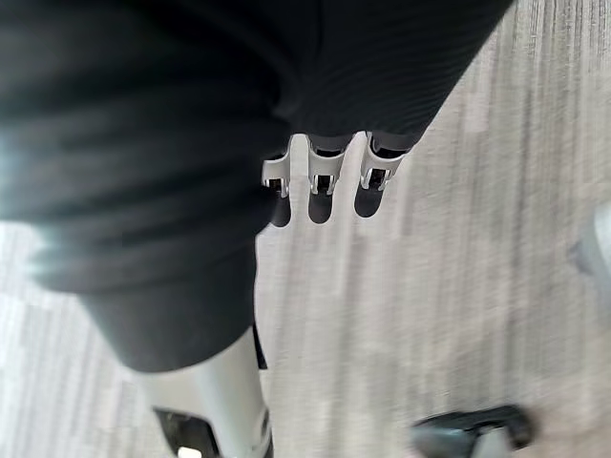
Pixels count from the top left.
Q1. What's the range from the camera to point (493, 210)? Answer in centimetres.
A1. 52.2 cm

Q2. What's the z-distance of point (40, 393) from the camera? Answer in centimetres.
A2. 98.1 cm

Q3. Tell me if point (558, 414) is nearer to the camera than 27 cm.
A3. No

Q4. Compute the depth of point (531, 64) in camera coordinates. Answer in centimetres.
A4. 52.1 cm

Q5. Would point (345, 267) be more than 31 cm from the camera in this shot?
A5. Yes

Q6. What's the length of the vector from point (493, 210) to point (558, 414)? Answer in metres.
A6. 0.344 m

